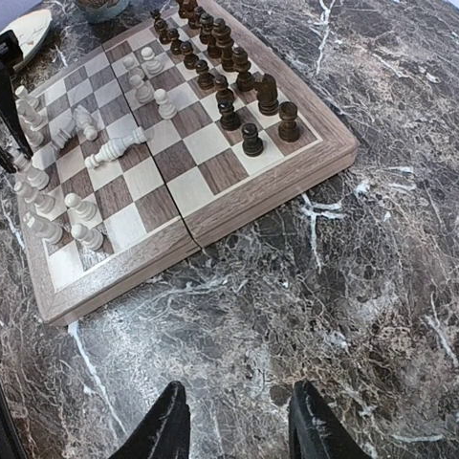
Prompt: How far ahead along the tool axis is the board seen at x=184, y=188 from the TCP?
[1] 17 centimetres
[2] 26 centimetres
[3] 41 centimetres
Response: 1

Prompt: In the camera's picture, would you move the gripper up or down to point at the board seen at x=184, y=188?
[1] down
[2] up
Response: 2

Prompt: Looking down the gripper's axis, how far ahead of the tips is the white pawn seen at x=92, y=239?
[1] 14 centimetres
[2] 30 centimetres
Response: 1

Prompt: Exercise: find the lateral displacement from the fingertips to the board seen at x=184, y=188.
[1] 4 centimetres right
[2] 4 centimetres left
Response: 2

